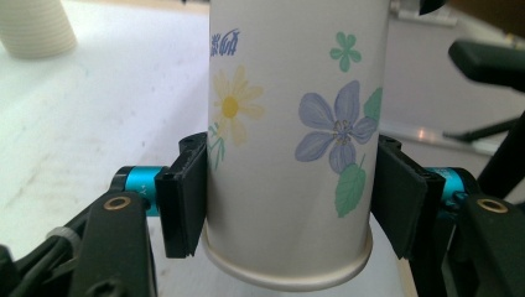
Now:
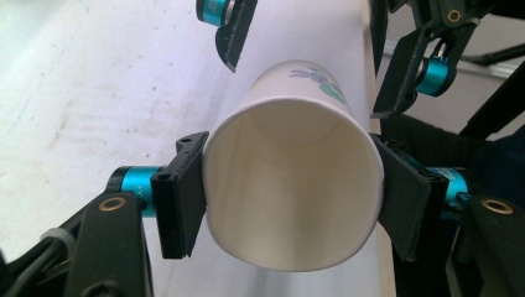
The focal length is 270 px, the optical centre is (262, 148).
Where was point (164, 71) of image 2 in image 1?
[156, 127]
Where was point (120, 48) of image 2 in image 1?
[113, 106]
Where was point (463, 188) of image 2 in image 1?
on the gripper
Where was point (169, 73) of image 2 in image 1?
[161, 129]
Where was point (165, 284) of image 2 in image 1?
out of view
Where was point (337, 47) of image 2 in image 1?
hidden
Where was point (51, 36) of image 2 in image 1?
[44, 94]
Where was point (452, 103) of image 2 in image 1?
hidden
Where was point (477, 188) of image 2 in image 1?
on the gripper
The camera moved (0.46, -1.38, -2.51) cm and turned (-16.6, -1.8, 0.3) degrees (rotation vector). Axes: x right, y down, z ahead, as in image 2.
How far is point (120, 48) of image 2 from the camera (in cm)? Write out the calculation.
In image 1: (113, 106)
Lens distortion: small
Without the rotation = (113, 106) rotated by (16.6, 1.8, -0.3) degrees = (110, 22)
Parallax in y = 22 - 48 = -26 px
Pixels from centre = 22 - 148 = -126 px
Depth = (focal length * move down - pixels from centre * move ahead) / parallax = (270 * (-1.38) - (-126) * (-2.51)) / (-26) = (-372.6 - 316.26) / (-26) = -688.86 / (-26) = 26.5 cm
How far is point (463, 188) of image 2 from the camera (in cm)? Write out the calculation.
In image 1: it moves with the camera, so can't triangulate
Depth by eye: about 7.6 cm
